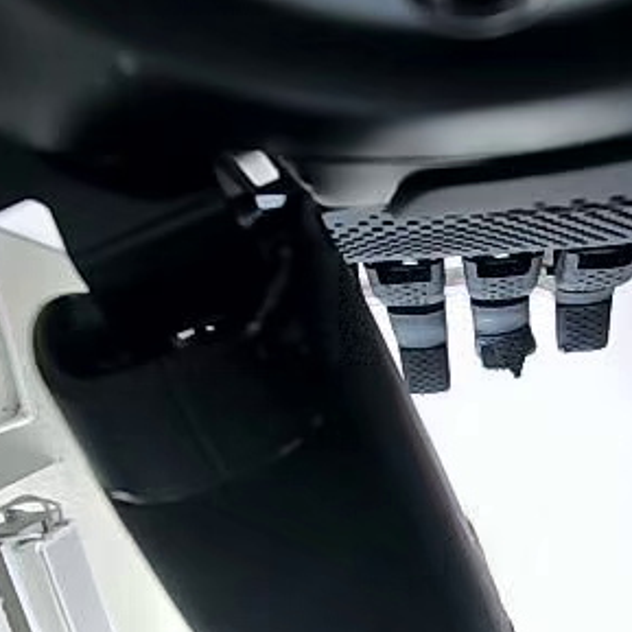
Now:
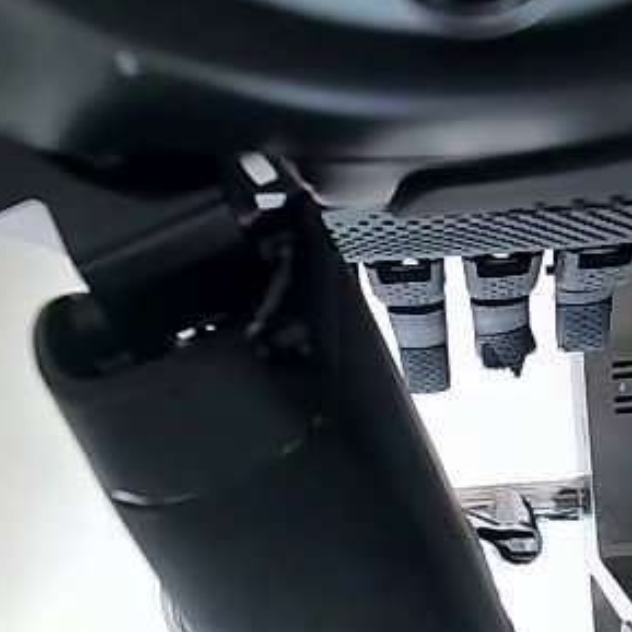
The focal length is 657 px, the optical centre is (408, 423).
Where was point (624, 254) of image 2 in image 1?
on the gripper
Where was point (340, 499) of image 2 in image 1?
on the gripper
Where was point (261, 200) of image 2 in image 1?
on the gripper
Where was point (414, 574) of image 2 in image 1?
on the gripper
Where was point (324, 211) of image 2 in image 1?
on the gripper
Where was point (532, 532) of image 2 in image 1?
hidden
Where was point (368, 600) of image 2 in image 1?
on the gripper
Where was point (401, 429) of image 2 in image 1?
on the gripper
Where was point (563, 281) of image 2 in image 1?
on the gripper
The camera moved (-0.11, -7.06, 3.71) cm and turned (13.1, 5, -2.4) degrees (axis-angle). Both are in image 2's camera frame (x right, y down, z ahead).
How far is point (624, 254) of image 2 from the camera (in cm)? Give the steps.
Same point in image 1: it moves with the camera, so can't triangulate
Estimated depth ≈ 13.2 cm
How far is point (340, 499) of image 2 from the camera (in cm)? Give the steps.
Same point in image 1: it moves with the camera, so can't triangulate
Estimated depth ≈ 6.0 cm
